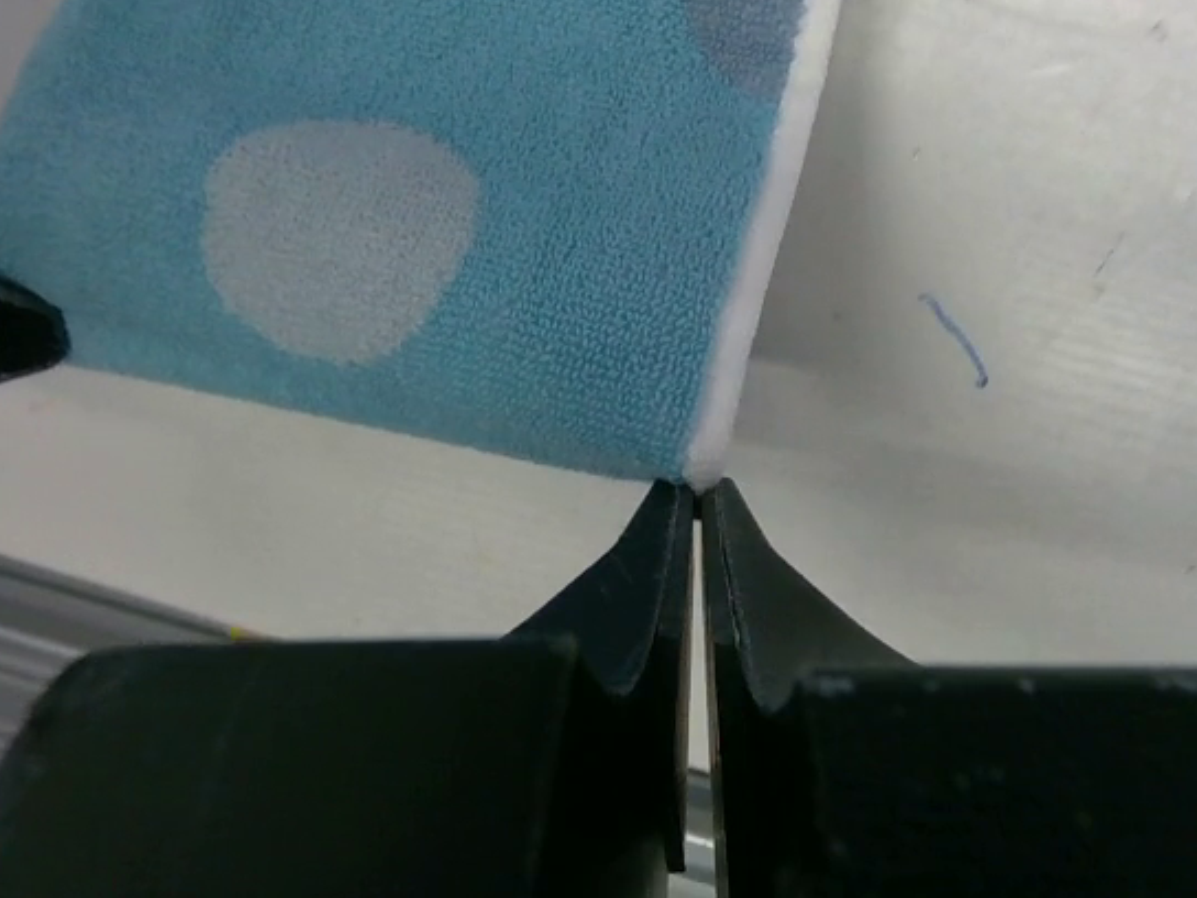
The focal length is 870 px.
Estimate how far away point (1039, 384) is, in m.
0.18
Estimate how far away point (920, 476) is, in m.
0.19
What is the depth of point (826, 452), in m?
0.20
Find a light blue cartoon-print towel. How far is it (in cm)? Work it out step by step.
Position in the image: (416, 144)
Opposite edges: (54, 21), (795, 176)
Size in the image = sqrt((795 - 54)^2 + (176 - 21)^2) = 757 px
Physical size: about 13.4 cm
Depth = focal length * physical size / size in the image = 870 * 13.4 / 757 = 15.4 cm
